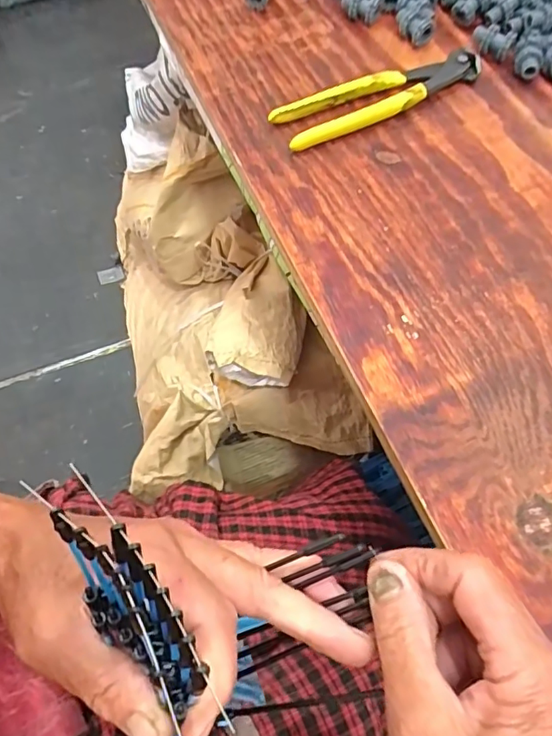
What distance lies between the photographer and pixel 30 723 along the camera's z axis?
334mm

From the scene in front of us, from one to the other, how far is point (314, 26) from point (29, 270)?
1044 millimetres

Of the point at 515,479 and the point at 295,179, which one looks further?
the point at 295,179

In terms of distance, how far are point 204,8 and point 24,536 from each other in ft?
1.798

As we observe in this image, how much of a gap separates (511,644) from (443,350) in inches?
8.00

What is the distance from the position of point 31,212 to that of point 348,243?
1314 millimetres

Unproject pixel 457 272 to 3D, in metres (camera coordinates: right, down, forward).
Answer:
(0.135, -0.071, 0.390)

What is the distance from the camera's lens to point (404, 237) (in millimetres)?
405

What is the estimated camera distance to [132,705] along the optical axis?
0.201 meters

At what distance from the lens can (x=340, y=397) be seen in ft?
2.321

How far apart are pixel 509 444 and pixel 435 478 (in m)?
0.055

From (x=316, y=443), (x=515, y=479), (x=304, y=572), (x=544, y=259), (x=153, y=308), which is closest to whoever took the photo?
(x=304, y=572)

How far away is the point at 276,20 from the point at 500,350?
0.421 metres

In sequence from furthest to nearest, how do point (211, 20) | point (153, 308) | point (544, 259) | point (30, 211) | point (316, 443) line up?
point (30, 211), point (153, 308), point (316, 443), point (211, 20), point (544, 259)

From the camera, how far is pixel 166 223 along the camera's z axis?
0.804m

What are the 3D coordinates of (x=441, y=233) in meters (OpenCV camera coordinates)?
(0.130, -0.105, 0.409)

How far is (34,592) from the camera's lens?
0.718ft

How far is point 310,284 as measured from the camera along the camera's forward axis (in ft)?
1.235

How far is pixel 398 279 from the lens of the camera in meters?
0.385

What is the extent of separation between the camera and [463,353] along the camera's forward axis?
1.171ft

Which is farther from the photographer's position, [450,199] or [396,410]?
[450,199]

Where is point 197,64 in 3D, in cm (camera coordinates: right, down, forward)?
(-7.5, -29.0, 50.0)

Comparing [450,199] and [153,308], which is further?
[153,308]
